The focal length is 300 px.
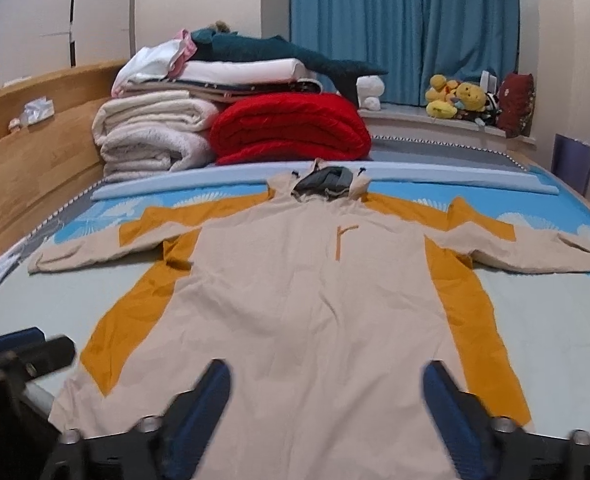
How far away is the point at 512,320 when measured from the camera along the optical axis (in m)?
0.366

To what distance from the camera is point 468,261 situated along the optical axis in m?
0.492

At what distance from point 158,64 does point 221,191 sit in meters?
0.689

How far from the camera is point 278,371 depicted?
0.340 metres

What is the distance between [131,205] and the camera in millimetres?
911

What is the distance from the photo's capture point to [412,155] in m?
1.156

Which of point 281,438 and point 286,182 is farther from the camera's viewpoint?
point 286,182

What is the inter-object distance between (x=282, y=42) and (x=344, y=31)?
1.015 metres

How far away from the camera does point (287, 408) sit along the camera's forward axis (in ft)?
0.973

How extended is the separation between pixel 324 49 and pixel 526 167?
1553mm

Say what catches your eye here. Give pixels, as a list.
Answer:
- curtain [403, 24]

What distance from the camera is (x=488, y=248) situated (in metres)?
0.516

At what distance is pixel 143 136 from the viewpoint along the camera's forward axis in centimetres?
105.4

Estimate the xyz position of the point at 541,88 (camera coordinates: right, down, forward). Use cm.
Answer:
(124.4, -87.4, 103.6)

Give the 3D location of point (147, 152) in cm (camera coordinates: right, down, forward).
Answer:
(-60.5, -37.1, 109.9)

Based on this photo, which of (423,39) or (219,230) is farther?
(423,39)

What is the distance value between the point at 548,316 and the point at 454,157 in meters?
0.993

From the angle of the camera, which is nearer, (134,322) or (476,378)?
(476,378)
